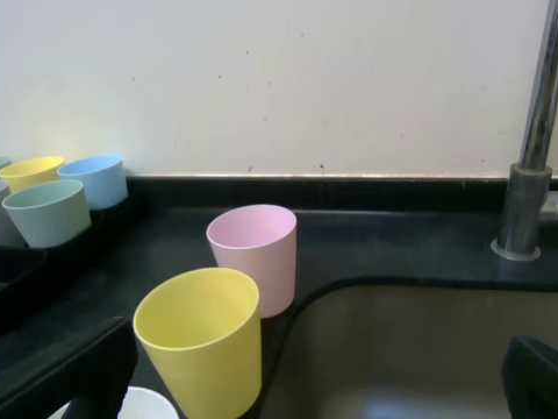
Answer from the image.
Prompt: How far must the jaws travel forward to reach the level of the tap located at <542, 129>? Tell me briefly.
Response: 27.4 cm ahead.

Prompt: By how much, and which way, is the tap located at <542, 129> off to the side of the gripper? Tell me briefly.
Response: For the tap located at <542, 129>: 19.8 cm to the right.

